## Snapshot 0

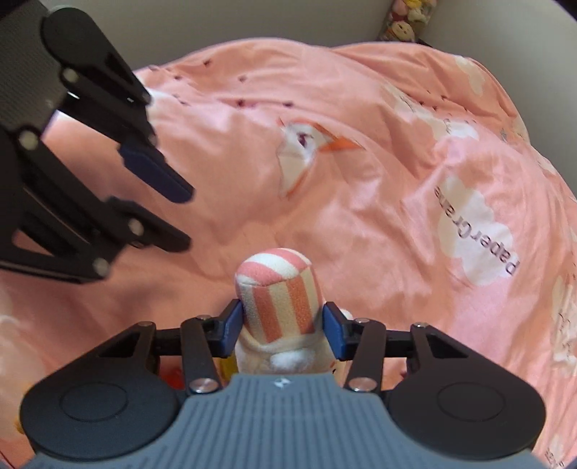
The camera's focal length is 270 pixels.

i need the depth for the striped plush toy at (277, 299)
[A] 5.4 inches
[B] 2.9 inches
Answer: [A]
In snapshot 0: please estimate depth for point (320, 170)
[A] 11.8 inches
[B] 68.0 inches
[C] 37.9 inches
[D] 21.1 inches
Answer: [A]
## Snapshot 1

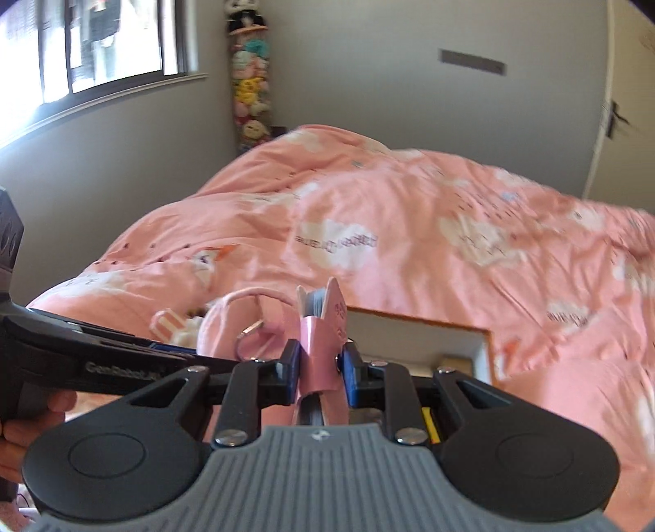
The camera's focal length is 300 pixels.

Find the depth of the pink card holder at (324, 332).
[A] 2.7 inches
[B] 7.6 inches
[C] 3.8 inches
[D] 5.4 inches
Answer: [D]
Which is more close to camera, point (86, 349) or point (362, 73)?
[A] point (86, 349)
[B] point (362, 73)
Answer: [A]
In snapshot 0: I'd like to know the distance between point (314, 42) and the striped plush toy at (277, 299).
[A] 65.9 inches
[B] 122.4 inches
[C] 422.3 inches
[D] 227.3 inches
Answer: [A]
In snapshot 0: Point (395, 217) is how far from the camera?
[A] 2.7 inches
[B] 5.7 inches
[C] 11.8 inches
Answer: [C]
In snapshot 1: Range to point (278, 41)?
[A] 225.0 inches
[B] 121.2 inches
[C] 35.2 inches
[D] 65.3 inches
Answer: [D]
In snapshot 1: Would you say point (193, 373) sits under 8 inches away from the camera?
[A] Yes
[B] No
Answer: [A]
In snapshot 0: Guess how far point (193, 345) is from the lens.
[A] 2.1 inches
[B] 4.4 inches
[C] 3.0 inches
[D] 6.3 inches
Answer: [C]
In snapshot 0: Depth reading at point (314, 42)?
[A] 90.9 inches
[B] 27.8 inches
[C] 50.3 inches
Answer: [C]
